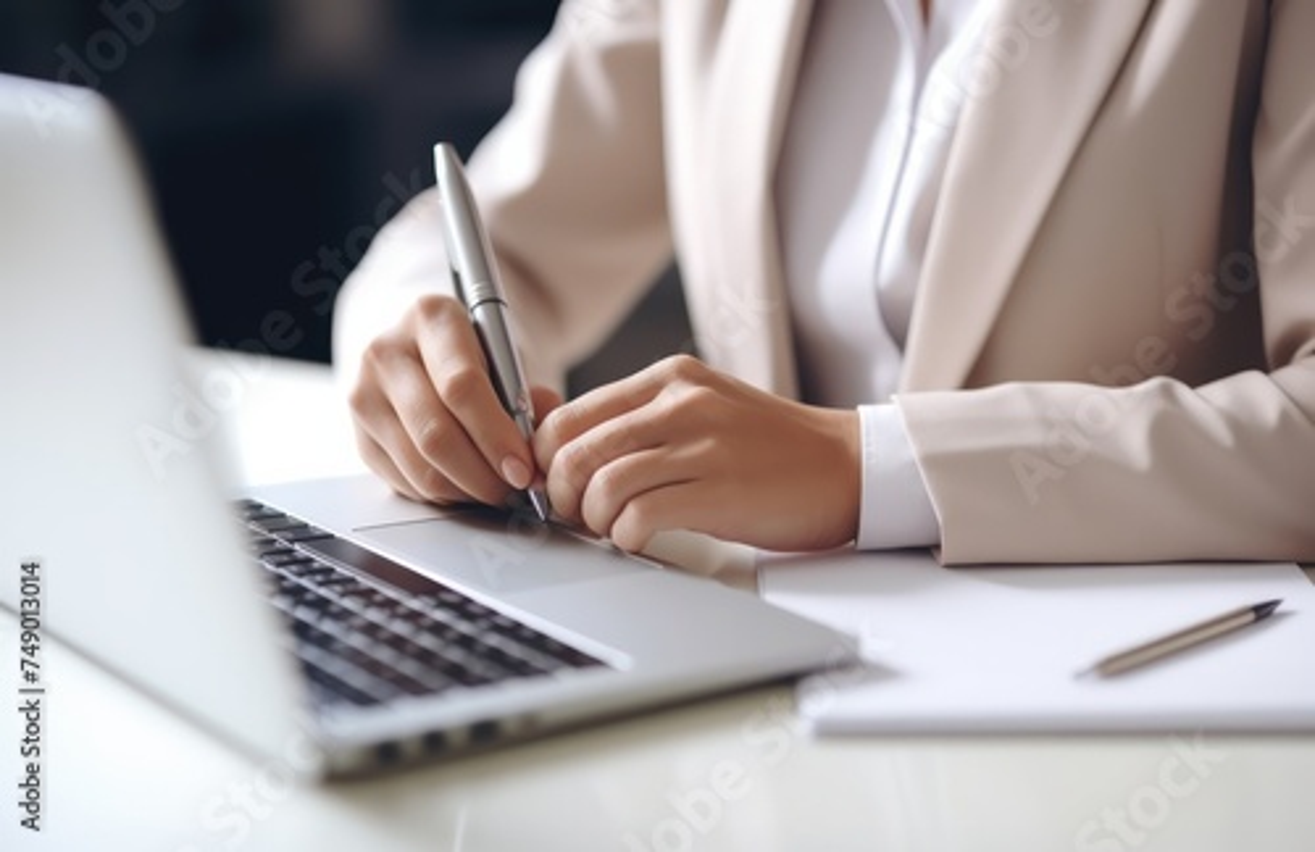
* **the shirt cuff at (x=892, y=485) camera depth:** 35.5 inches
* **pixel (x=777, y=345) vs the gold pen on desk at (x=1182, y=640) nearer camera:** the gold pen on desk at (x=1182, y=640)
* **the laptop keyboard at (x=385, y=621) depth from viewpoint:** 30.3 inches
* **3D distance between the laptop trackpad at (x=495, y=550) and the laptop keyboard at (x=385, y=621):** 4.7 inches
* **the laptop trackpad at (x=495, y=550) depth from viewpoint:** 34.8 inches
